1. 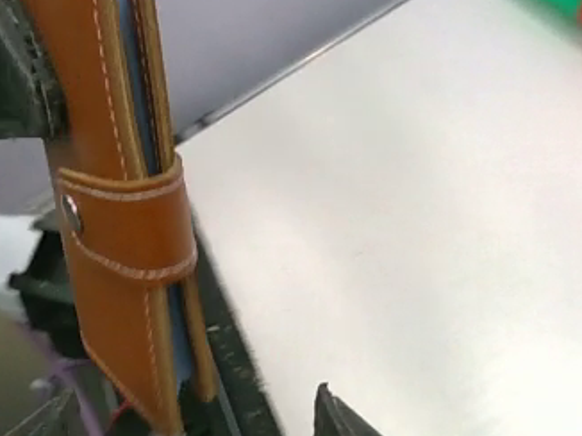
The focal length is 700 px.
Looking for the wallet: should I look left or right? left
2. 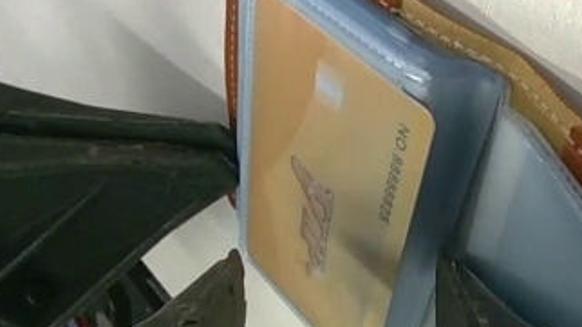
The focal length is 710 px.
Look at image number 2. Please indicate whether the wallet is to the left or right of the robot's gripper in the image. right
